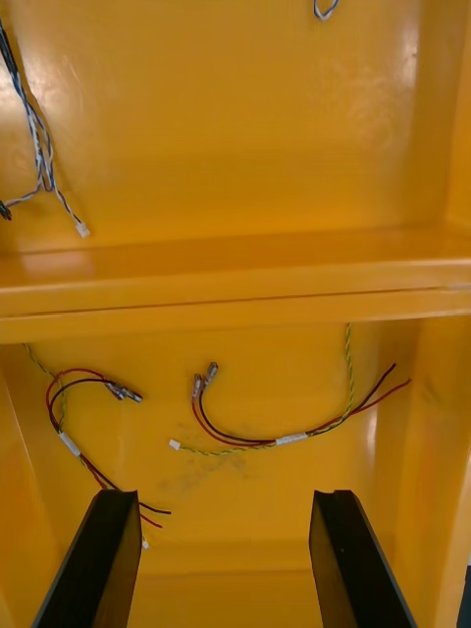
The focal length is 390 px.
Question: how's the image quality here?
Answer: a bit soft and grainy

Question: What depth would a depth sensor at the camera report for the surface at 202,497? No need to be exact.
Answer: 13 inches or so.

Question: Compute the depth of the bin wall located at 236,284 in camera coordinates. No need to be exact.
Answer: Roughly 7 inches.

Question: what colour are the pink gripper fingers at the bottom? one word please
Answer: black

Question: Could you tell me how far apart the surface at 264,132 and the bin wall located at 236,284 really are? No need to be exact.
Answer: 4 inches or so.

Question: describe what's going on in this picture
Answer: a gripper with two black fingers is pointed at a yellow-orange surface split by a raised ledge. on the near side there are two bundles of red, black and twisted yellow-green wires, each with a white label. some twisted blue and white wires sit on the far side.

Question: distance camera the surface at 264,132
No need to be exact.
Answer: Estimated at 9 inches.

